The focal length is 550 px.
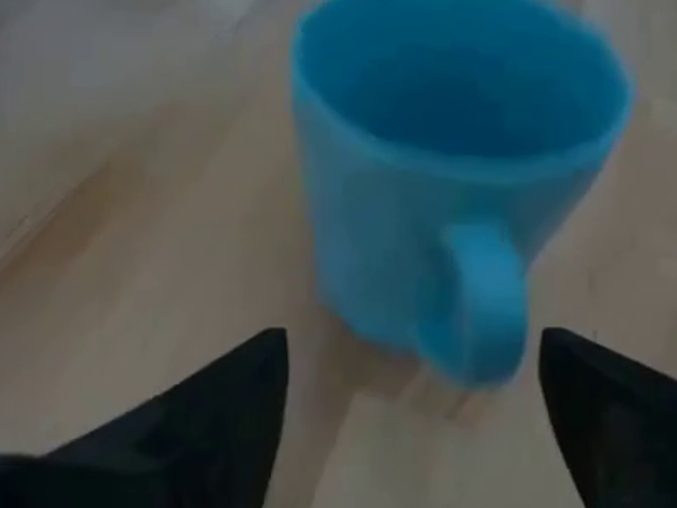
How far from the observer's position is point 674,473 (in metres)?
0.065

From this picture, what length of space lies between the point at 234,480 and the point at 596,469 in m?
0.055

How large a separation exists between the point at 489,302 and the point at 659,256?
0.509ft

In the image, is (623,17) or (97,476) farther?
(623,17)

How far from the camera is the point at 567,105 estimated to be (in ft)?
0.529

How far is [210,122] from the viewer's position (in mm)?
264

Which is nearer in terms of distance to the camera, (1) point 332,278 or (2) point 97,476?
(2) point 97,476

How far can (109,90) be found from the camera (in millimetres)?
273

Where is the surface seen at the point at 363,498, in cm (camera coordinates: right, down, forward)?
(0.8, 7.6, 16.8)

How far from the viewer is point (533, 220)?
0.423 feet

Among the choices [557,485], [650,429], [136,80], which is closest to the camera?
[650,429]

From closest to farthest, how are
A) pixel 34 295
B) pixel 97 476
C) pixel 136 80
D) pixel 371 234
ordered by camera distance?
pixel 97 476
pixel 371 234
pixel 34 295
pixel 136 80

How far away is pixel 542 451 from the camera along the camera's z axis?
0.178m

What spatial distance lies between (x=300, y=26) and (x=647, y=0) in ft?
1.045

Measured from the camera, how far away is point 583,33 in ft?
0.502

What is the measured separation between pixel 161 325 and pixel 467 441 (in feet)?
0.376

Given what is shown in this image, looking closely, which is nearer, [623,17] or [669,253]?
[669,253]

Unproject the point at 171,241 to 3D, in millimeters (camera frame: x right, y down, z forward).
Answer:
(-66, -5, 222)

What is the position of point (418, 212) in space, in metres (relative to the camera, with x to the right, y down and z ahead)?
(0.019, -0.010, 0.127)

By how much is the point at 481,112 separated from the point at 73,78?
0.672 ft

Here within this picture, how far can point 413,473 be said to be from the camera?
173mm

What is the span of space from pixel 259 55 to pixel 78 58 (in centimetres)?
9.1

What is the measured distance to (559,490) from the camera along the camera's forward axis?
0.561 ft
